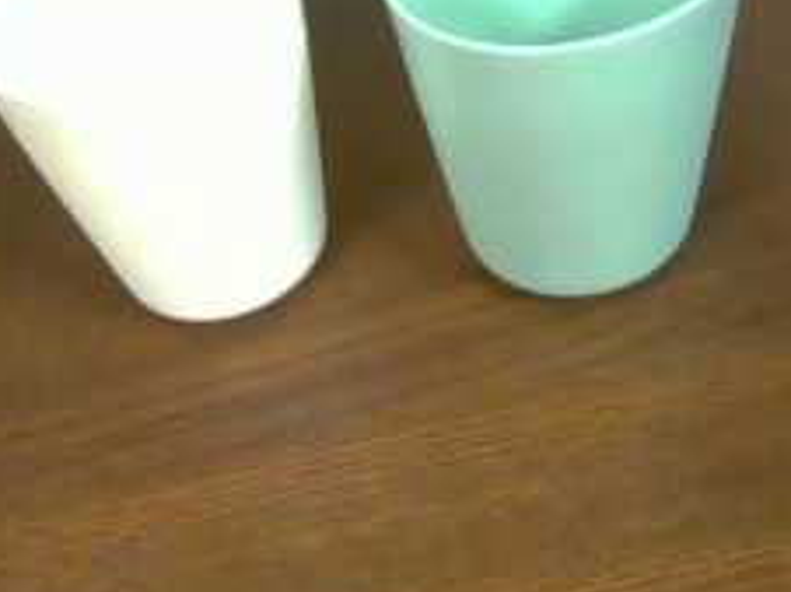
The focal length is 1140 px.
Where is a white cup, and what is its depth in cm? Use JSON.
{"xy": [134, 36], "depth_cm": 28.1}
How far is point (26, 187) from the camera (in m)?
0.353
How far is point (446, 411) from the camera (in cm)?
26.9
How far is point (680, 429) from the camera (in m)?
0.254
